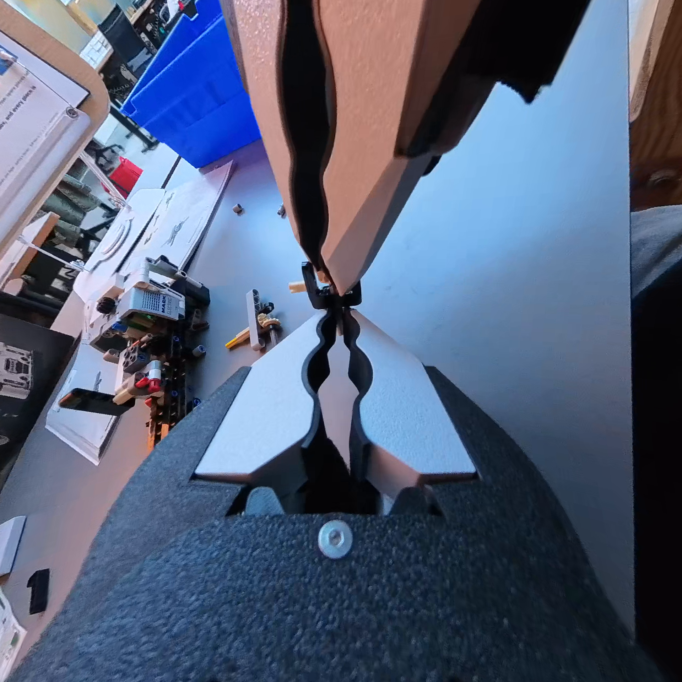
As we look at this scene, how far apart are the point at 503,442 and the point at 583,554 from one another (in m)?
0.024

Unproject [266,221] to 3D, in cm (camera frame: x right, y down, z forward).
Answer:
(-7.5, -12.0, 28.8)

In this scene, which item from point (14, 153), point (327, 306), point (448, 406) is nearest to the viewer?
point (448, 406)

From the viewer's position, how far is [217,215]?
1.148 ft

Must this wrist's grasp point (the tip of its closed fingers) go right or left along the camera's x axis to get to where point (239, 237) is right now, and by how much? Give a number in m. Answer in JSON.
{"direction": "left", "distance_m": 0.108}

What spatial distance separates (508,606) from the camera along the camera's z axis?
0.140 ft

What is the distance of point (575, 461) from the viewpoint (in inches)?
4.29

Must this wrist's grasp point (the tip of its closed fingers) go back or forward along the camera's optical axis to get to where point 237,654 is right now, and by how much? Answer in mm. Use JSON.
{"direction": "back", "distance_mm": 114}

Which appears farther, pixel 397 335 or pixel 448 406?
pixel 397 335

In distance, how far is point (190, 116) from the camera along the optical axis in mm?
356

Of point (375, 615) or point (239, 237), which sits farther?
point (239, 237)

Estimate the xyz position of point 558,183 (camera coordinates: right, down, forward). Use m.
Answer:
(0.116, -0.084, 0.153)

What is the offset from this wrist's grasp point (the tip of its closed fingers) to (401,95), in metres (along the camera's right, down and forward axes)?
(0.012, -0.035, -0.095)

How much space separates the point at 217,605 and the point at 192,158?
0.534 meters

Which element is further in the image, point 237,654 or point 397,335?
point 397,335

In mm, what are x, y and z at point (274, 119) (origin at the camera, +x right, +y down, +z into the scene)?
(-20, -68, 88)

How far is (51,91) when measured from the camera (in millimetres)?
358

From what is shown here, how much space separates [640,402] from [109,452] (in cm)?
37.9

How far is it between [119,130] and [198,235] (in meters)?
5.944

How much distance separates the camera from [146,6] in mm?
3260

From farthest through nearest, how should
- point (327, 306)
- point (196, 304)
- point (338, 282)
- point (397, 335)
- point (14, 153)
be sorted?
point (14, 153) > point (196, 304) > point (397, 335) > point (327, 306) > point (338, 282)

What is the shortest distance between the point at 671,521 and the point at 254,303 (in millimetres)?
240

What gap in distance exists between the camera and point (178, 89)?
325mm

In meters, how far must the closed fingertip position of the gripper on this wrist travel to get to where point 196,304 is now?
0.193

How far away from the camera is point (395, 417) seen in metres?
0.078

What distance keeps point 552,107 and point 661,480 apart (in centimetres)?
20.3

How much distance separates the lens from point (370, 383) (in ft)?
0.293
